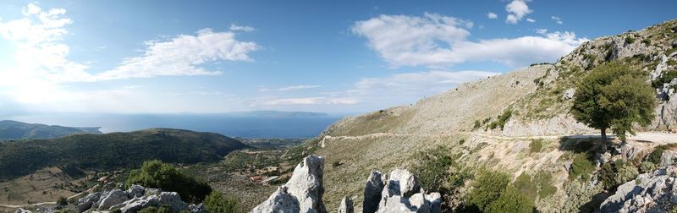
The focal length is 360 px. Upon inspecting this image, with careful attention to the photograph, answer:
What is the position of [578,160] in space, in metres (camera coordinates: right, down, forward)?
(26.33, 5.90, 39.97)

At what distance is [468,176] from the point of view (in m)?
50.8

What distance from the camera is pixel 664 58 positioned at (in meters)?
55.2

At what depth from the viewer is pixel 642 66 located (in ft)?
200

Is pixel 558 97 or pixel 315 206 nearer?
pixel 315 206

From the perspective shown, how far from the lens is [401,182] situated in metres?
33.8

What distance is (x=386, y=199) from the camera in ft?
93.9

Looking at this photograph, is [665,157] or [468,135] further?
[468,135]

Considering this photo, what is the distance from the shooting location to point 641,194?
27.3m

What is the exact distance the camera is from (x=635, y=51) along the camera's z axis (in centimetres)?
6762

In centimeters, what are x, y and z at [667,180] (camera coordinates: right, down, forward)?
(2362, 532, 2617)

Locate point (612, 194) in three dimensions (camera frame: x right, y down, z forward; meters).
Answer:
(25.09, 8.10, 33.38)

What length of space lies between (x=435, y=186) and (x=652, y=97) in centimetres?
2416

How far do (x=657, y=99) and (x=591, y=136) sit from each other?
946 centimetres

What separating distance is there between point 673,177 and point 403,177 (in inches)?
779

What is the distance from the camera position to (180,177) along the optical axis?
214 feet

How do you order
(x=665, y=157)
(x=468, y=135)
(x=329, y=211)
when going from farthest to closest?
(x=468, y=135), (x=329, y=211), (x=665, y=157)

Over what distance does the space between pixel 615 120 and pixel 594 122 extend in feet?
8.45

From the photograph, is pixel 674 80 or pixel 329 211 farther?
pixel 329 211

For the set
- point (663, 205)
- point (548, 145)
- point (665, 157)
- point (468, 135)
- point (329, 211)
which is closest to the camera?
point (663, 205)

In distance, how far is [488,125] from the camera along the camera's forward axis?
78375mm

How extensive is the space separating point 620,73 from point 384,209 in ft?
104

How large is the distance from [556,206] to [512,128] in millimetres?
30890
